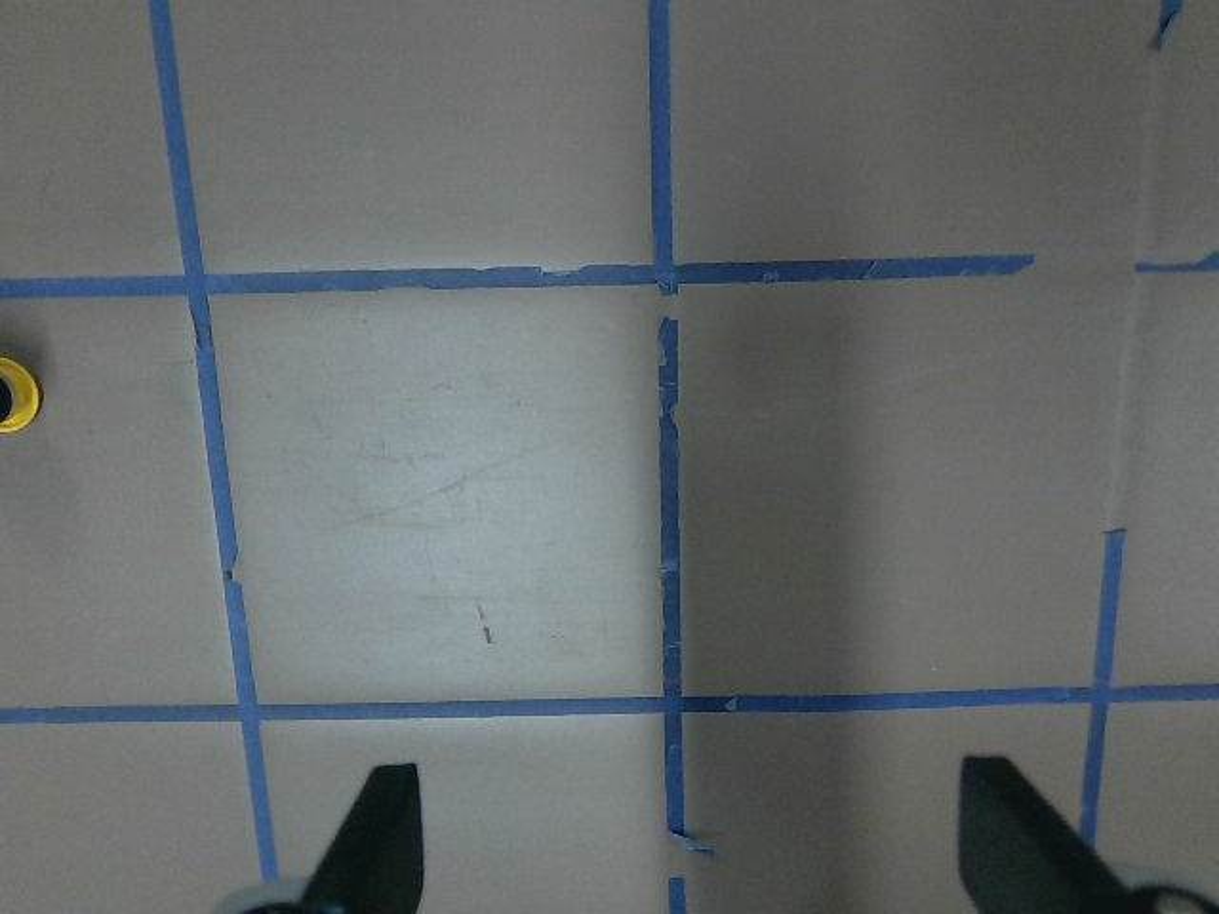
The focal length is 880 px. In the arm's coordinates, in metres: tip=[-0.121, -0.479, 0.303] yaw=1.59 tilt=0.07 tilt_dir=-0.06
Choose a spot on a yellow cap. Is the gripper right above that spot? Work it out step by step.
Yellow cap: at (27, 398)
Going straight down, the gripper lands at: (644, 461)
Offset right in the image ~ -0.321 m
Offset up in the image ~ 0.040 m
Image right, in the arm's axes = (cos(yaw), sin(yaw)) = (cos(1.59), sin(1.59)) = (-0.019, 1.000)
Image up, in the arm's axes = (-sin(yaw), cos(yaw)) = (-1.000, -0.019)
Move = offset right * image right + offset up * image up = -0.321 * (-0.019, 1.000) + 0.040 * (-1.000, -0.019) = (-0.034, -0.322) m
Target = tip + move = (-0.121, -0.479) + (-0.034, -0.322) = (-0.155, -0.801) m
Distance to move = sqrt((-0.034)**2 + (-0.322)**2) = 0.324 m
Lined up (within 0.02 m)? 0.324 >= 0.02, so no
